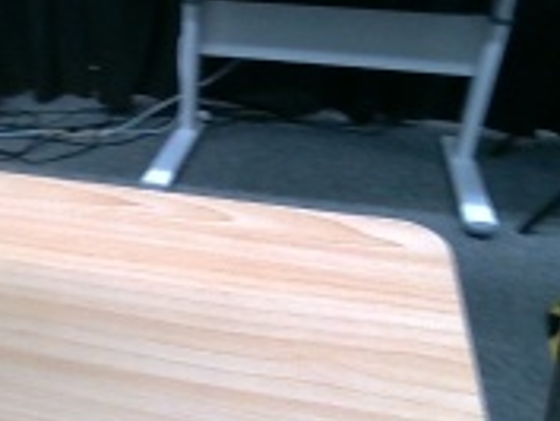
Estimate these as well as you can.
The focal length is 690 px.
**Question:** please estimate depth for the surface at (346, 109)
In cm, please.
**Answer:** 220.6 centimeters or so.

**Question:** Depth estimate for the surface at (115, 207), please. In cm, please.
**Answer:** Somewhere near 36.0 centimeters.

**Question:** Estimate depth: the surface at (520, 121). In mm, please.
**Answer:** The surface at (520, 121) sits about 2188 millimeters away.

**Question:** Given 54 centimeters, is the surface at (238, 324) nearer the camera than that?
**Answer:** yes

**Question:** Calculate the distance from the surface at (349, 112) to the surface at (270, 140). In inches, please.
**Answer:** Around 12.0 inches, point to point.

